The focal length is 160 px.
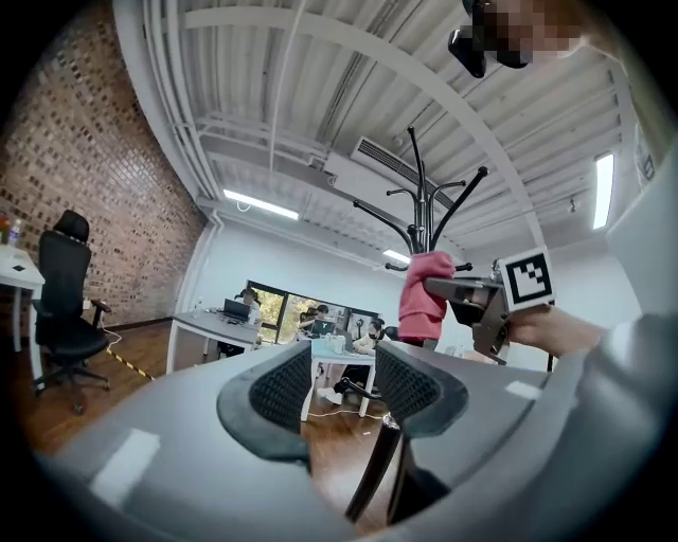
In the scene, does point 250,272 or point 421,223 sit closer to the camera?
point 421,223

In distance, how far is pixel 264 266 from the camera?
11.308 ft

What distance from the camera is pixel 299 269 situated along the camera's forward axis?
377.7 centimetres

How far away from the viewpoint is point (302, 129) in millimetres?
1478

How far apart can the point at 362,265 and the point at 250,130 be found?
3858 mm

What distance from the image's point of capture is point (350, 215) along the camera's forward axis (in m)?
3.052

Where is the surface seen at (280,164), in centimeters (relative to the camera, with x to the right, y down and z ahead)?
(-81.8, -137.2, 185.7)

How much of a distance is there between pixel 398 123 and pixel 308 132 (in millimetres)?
998

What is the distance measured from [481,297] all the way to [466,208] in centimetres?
275.0

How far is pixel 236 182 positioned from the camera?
2.561 meters

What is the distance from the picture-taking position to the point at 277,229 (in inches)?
116.96

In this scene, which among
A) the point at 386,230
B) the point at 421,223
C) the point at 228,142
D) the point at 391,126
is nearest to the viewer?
the point at 421,223

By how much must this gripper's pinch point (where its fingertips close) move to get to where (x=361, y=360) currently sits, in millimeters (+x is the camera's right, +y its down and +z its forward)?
(212, 959, 1466)

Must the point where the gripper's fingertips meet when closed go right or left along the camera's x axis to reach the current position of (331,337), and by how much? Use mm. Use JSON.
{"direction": "left", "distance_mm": 120}

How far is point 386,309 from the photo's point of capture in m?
4.604

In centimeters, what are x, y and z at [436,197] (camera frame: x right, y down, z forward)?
(113.6, -82.7, 165.4)

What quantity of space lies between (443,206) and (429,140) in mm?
809

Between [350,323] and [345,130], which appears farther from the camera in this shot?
[350,323]

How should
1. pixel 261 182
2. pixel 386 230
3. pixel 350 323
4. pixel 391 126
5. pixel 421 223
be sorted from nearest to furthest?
pixel 421 223
pixel 391 126
pixel 261 182
pixel 386 230
pixel 350 323

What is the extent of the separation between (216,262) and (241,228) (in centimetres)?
94.6

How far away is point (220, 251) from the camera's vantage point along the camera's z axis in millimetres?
3058

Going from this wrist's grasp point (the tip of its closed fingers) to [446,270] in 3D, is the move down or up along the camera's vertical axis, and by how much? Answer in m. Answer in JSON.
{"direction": "up", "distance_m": 0.047}

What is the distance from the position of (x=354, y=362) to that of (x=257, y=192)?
3.310 metres

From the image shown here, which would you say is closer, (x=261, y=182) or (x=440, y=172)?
(x=440, y=172)

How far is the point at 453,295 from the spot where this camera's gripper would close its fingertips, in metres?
0.180

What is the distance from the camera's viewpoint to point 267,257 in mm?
3498

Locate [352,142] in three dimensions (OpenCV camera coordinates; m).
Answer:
(0.125, -1.433, 1.567)
